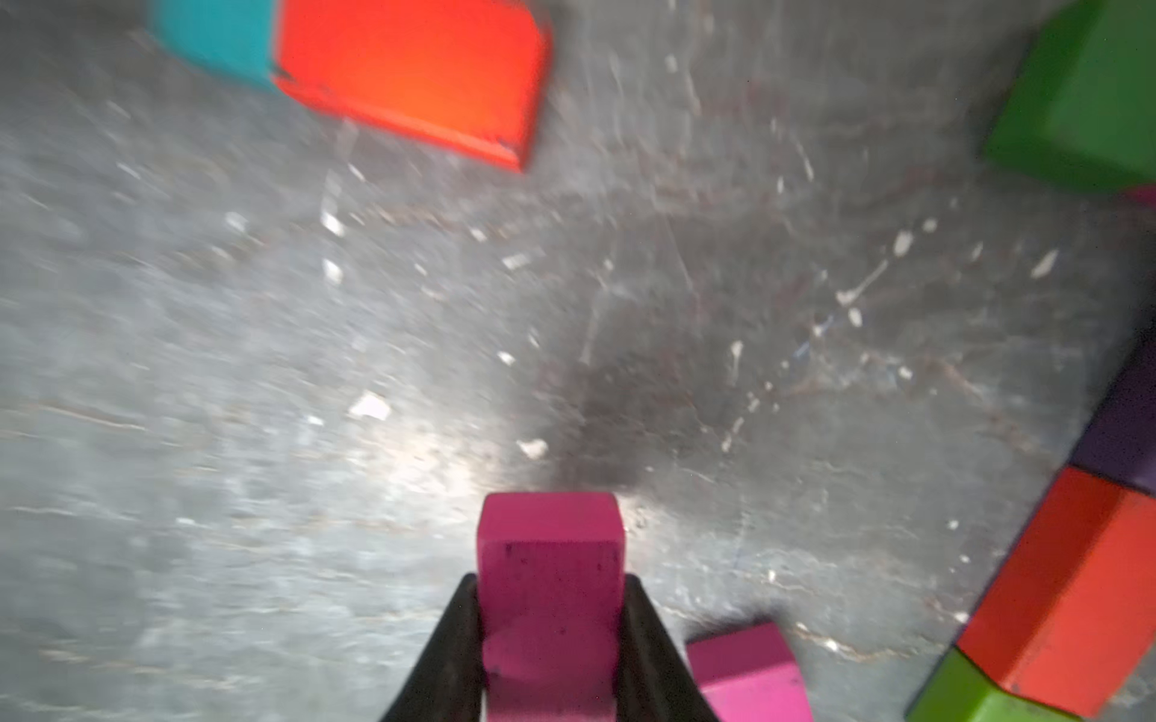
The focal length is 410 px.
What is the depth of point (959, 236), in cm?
10.6
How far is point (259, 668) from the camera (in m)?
0.15
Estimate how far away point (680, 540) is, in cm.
13.0
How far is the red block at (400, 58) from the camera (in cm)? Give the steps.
Physical size ≈ 6.2 cm
Edges: (280, 31), (541, 91)
Size in the image = √((541 − 280)² + (91 − 31)²) = 268 px
Distance from the camera = focal length × physical size ÷ size in the image = 410 × 6.2 ÷ 268 = 9.5 cm
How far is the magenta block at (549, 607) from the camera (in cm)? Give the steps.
Physical size ≈ 2.8 cm
Edges: (480, 607), (621, 607)
Size in the image = 621 − 480 = 141 px
Distance from the camera = focal length × physical size ÷ size in the image = 410 × 2.8 ÷ 141 = 8.1 cm
